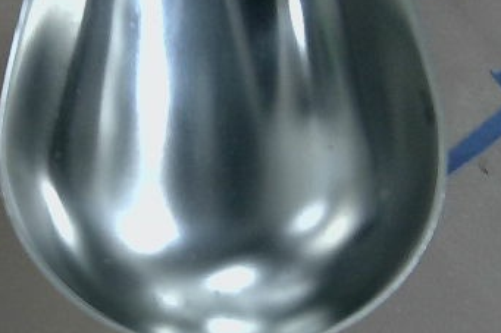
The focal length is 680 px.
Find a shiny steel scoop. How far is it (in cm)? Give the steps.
Position in the image: (221, 107)
Edges: (21, 239), (429, 239)
Apparent span = 429 − 21 = 408 px
Real span ≈ 9.8 cm
Depth = focal length × real span ÷ apparent span = 680 × 9.8 ÷ 408 = 16.3 cm
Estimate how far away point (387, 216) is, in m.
0.160
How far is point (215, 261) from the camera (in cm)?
15.6
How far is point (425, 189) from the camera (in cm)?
16.6
